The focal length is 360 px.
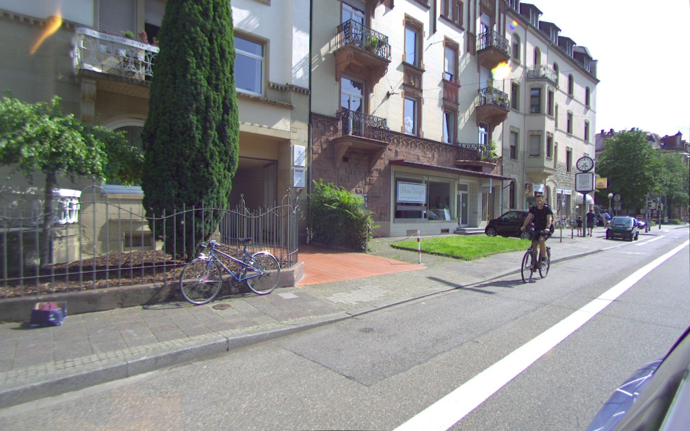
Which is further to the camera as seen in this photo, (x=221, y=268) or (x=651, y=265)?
(x=651, y=265)

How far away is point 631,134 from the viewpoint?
49.6 m

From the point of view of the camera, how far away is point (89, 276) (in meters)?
5.44

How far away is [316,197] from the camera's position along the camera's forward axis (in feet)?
44.6

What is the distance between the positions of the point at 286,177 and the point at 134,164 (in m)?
6.98

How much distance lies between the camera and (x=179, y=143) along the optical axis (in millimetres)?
5894

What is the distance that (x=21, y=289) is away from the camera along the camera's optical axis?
186 inches

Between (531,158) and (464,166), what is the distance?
8.78m

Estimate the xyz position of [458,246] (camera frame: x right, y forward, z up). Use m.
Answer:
(4.09, 12.40, -1.17)

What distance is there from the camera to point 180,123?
5877mm

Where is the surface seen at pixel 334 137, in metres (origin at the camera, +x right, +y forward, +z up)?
(-0.27, 15.00, 3.01)

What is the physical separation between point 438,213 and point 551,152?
35.3 ft

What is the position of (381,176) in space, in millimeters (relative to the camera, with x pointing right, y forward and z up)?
(1950, 16906, 1599)

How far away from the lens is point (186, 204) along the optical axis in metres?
5.98

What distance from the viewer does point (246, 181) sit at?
17.5 m

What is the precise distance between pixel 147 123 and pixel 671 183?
233 ft

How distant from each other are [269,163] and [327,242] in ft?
14.0

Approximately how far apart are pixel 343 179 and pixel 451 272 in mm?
7599

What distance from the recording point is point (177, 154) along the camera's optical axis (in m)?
5.89

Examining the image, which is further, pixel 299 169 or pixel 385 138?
pixel 385 138

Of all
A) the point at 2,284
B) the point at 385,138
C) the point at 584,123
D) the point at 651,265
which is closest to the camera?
the point at 2,284

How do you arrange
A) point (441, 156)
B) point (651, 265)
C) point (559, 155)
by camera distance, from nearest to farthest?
point (651, 265), point (441, 156), point (559, 155)

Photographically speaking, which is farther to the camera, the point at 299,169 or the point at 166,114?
the point at 299,169
